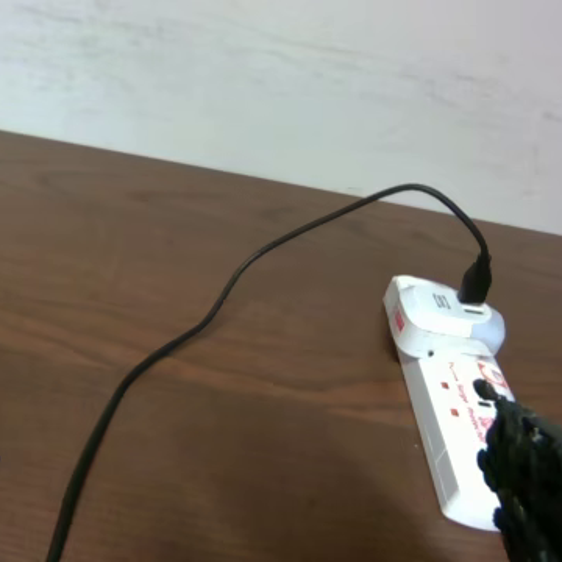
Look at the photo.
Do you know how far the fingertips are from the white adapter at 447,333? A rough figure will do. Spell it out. twenty-seven centimetres
